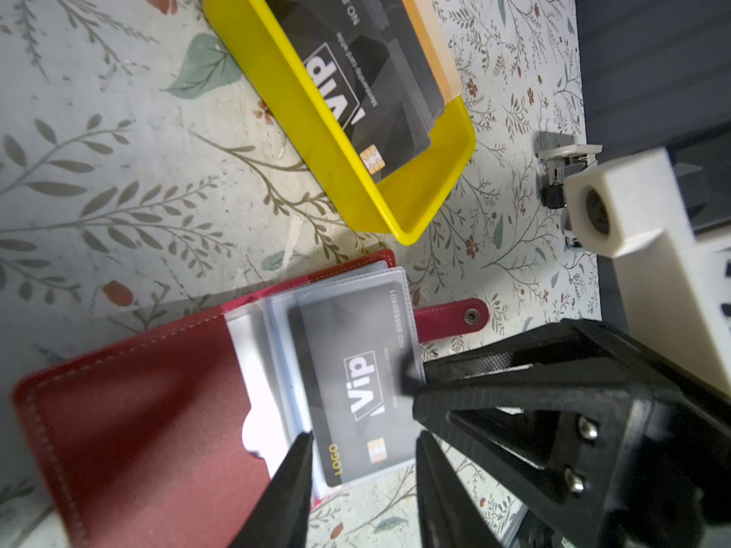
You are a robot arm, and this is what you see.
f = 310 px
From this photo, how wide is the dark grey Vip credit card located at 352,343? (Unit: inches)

My estimate is 1.6 inches.

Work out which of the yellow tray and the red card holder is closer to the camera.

The red card holder is nearer.

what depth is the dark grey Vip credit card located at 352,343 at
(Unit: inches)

Approximately 5.0 inches.

